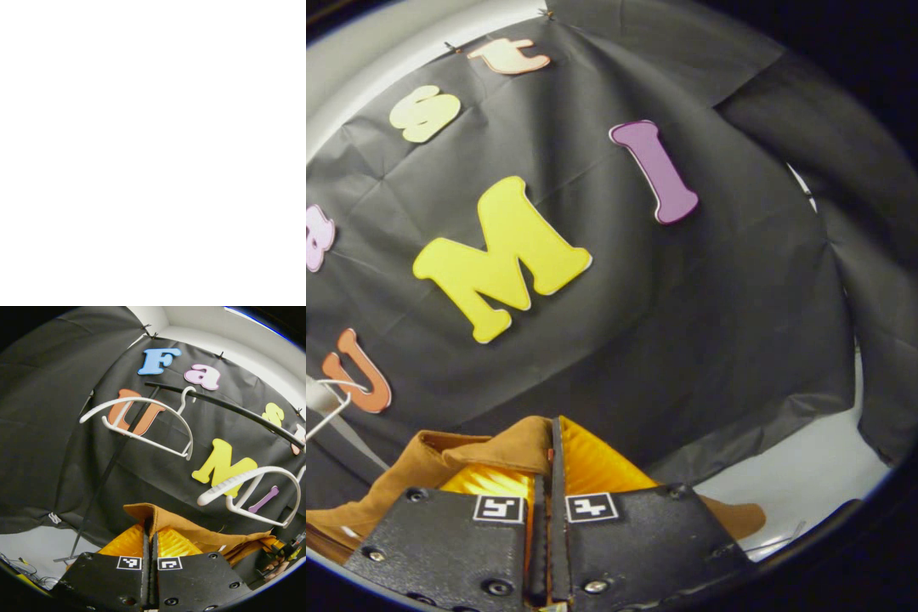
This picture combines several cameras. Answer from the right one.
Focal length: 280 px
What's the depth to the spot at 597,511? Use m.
0.055 m

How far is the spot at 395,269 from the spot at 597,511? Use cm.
70.6 cm

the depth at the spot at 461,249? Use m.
0.520 m

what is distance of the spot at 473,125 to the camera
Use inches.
18.4 in

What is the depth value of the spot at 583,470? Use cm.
8.3 cm

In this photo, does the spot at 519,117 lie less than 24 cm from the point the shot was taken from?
no

